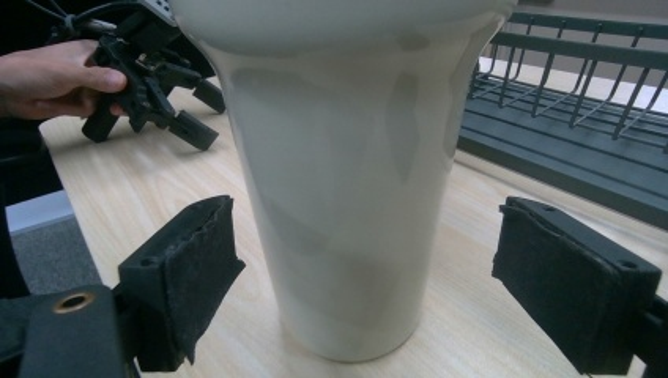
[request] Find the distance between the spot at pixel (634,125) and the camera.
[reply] Approx. 313 millimeters.
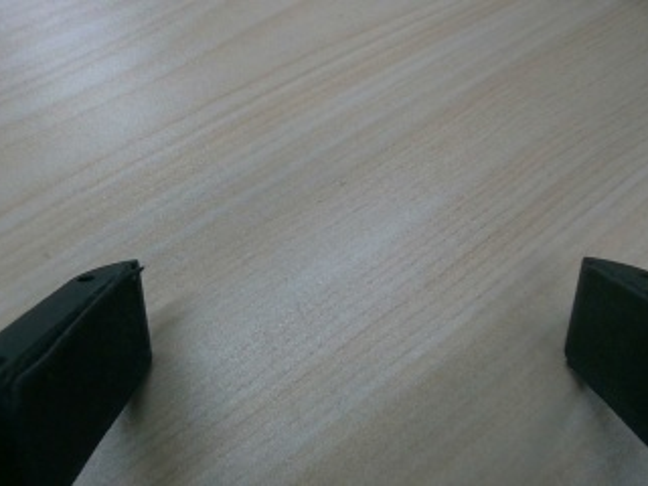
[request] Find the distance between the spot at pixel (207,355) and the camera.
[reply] Approx. 101 millimeters.
